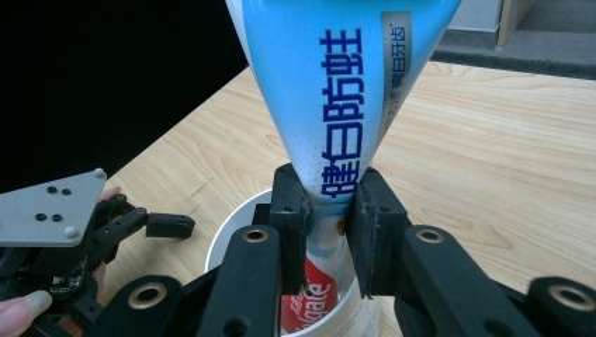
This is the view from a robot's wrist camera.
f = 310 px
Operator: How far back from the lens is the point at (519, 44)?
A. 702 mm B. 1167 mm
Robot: B
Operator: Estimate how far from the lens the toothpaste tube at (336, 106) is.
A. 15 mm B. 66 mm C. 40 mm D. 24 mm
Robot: B
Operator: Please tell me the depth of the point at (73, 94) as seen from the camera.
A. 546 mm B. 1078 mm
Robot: B
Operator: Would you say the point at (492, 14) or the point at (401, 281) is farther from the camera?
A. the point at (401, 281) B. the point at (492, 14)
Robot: B
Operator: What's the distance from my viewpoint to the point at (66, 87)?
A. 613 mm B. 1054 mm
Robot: B
